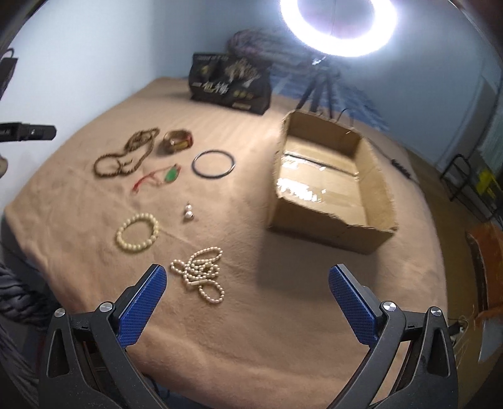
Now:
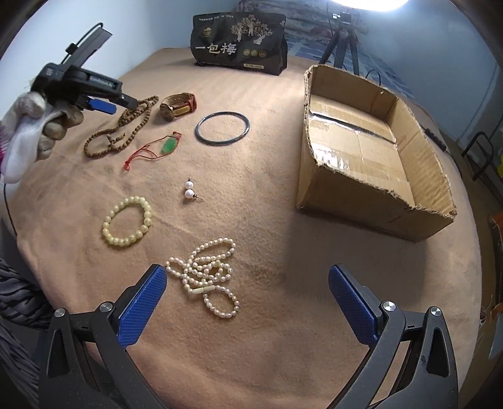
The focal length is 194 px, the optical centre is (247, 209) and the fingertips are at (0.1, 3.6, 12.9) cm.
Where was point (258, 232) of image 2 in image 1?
[238, 244]
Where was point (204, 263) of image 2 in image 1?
[199, 264]
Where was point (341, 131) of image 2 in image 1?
[307, 168]
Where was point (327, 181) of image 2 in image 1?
[286, 208]
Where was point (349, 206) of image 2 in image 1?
[304, 226]
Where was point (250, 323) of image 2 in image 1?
[232, 308]
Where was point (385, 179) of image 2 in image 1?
[340, 205]
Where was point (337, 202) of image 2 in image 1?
[294, 223]
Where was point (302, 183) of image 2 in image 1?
[270, 210]
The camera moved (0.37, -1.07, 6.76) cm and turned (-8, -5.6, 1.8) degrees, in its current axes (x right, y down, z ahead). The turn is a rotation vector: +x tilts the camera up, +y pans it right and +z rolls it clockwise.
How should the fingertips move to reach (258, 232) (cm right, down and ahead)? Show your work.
Same point in image 1: (238, 244)
Lens distortion: small
Without the rotation = (238, 244) rotated by (8, 5.6, -1.8) degrees = (258, 217)
Shift in y = 217 − 232 = -15 px
Pixels from centre = 217 − 209 = 8 px
Depth = (focal length × move down − pixels from centre × move ahead) ÷ shift = (194 × (-1.07) − 8 × 6.76) ÷ (-15) = (-207.58 − 54.08) ÷ (-15) = -261.66 ÷ (-15) = 17.4 cm
Right of the camera = (x − centre x) × depth ÷ focal length = (258 − 247) × 17.4 ÷ 194 = 1.0 cm
Down from the camera = (y − centre y) × depth ÷ focal length = (232 − 209) × 17.4 ÷ 194 = 2.1 cm
From the fingertips = (right, down, depth) − fingertips = (1.0, 2.1, 17.4) − (0.1, 3.6, 12.9) = (0.9, -1.5, 4.5) cm
Is that point where the fingertips would close? no
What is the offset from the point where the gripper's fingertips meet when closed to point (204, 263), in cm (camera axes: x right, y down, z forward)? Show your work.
Same point in image 1: (199, 264)
Lens distortion: small
Without the rotation = (199, 264) rotated by (8, 5.6, -1.8) degrees = (221, 236)
Shift in y = 236 − 263 = -27 px
Pixels from centre = 236 − 209 = 27 px
Depth = (focal length × move down − pixels from centre × move ahead) ÷ shift = (194 × (-1.07) − 27 × 6.76) ÷ (-27) = (-207.58 − 182.52) ÷ (-27) = -390.1 ÷ (-27) = 14.4 cm
Right of the camera ≈ -3.4 cm
Down from the camera ≈ 4.3 cm
From the fingertips = (right, down, depth) − fingertips = (-3.4, 4.3, 14.4) − (0.1, 3.6, 12.9) = (-3.5, 0.7, 1.5) cm
Is that point where the fingertips would close? maybe
